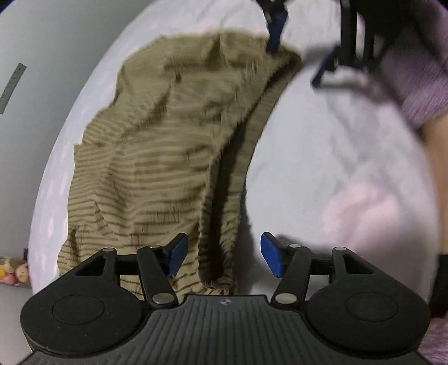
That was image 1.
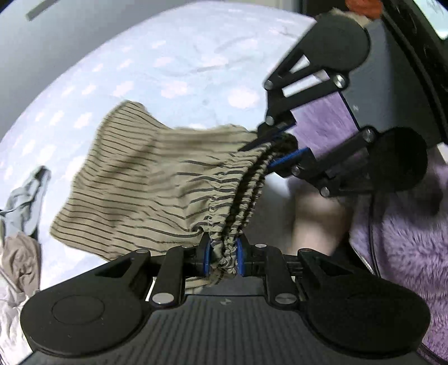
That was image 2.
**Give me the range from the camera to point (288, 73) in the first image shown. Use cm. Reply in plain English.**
I'd say 17.9 centimeters.

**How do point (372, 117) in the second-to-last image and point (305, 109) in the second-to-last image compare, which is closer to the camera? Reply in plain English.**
That's point (372, 117) in the second-to-last image.

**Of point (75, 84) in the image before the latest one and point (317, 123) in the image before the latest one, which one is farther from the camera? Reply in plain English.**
Point (75, 84) in the image before the latest one, I'd say.

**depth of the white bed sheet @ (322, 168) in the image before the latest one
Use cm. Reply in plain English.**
Somewhere near 14.0 centimeters.

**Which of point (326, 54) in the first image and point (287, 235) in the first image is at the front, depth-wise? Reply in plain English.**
Going with point (287, 235) in the first image.

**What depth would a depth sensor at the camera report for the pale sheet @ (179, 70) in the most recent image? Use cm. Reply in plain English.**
Estimated at 46.9 centimeters.

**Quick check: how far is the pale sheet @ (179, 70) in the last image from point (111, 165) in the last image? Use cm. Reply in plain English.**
Best guess: 31.6 centimeters.

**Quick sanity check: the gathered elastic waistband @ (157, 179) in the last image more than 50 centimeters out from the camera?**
no

